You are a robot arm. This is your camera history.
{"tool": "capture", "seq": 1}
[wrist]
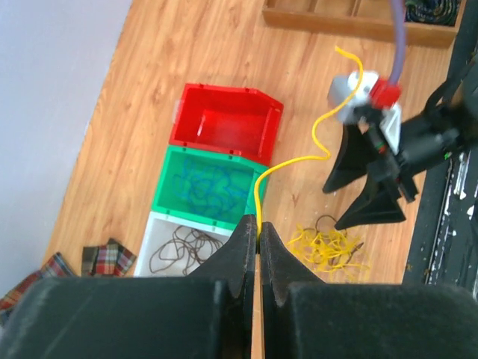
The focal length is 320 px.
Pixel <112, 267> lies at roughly 64.7 cm from the camera.
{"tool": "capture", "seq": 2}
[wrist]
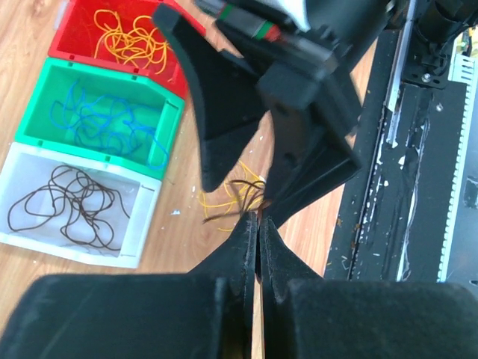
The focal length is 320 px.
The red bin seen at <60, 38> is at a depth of 44.7 cm.
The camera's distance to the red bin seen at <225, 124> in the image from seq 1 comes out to 64.6 cm.
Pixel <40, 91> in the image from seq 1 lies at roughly 63.3 cm from the camera.
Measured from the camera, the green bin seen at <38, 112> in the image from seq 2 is 43.6 cm away.
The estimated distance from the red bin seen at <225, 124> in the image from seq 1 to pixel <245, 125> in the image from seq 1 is 4.4 cm.
